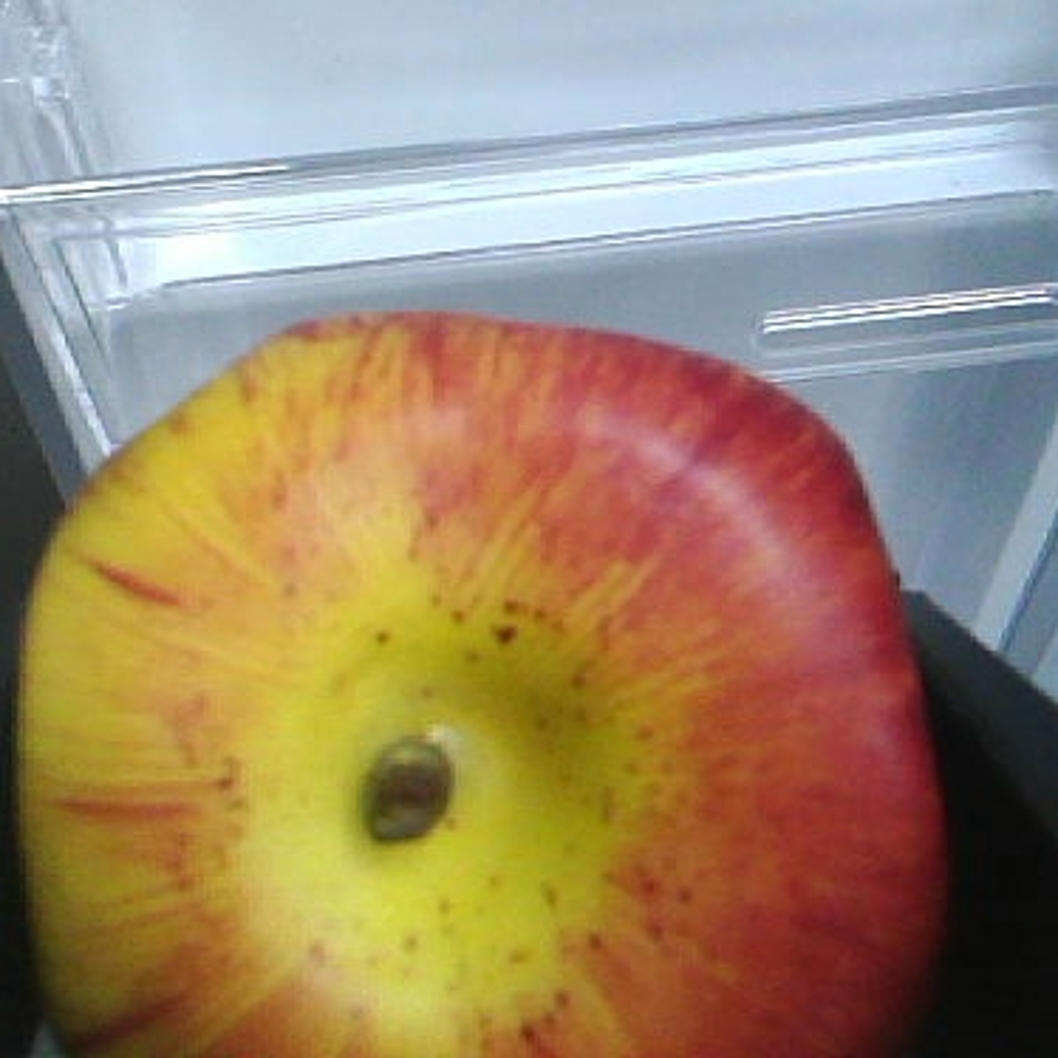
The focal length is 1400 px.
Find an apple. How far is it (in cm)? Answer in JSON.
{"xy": [473, 702], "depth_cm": 9.1}
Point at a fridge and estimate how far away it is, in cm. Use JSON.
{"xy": [920, 60], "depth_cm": 38.6}
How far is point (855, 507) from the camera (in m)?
0.099
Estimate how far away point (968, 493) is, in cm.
51.4
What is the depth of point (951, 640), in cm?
10.3
